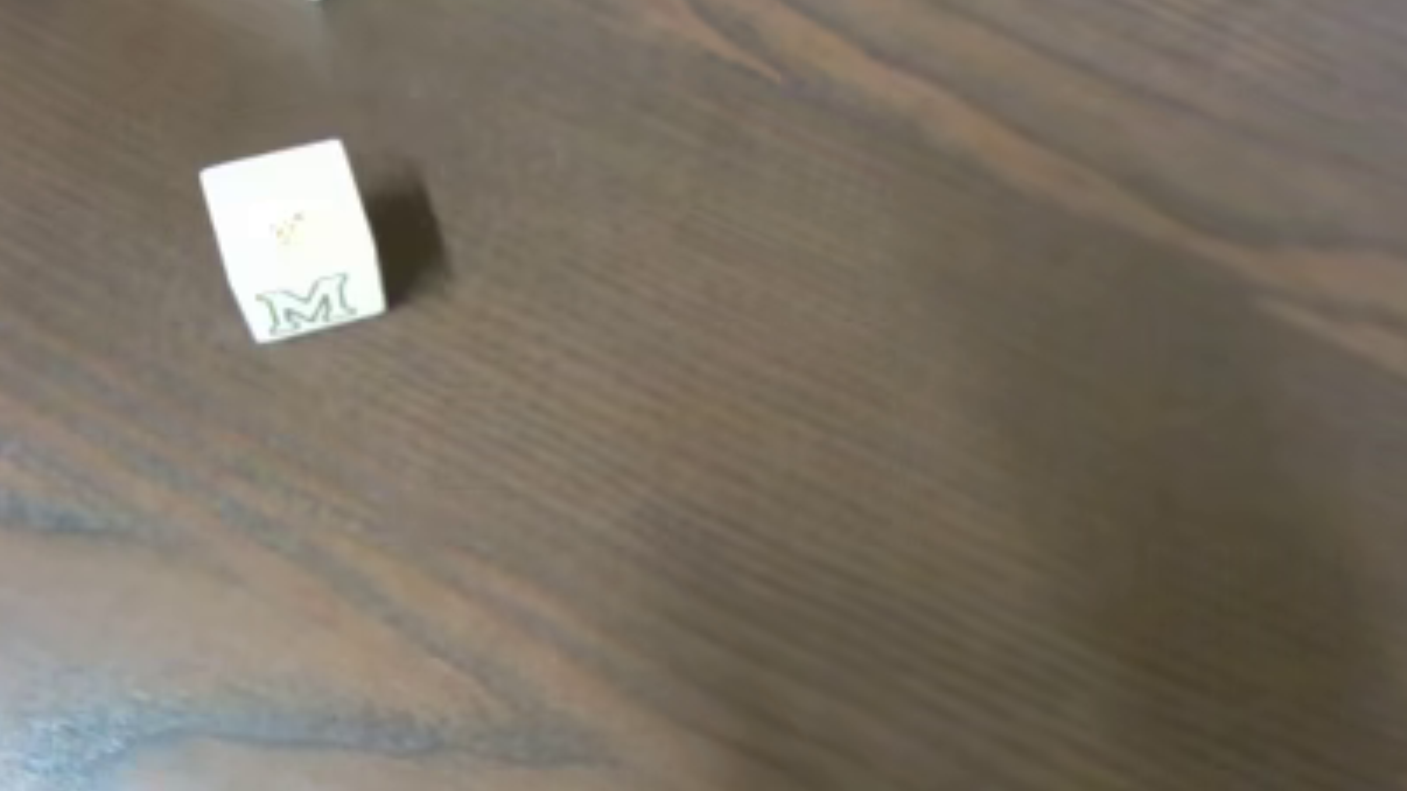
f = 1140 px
**Imagine arms parked at each side of the frame. Which arm, right or left, would need to stretch more to reach the block located at column 285, row 201?**
right

**Want the block located at column 285, row 201 closer to the image centre? Push it from which side, left or right?**
left

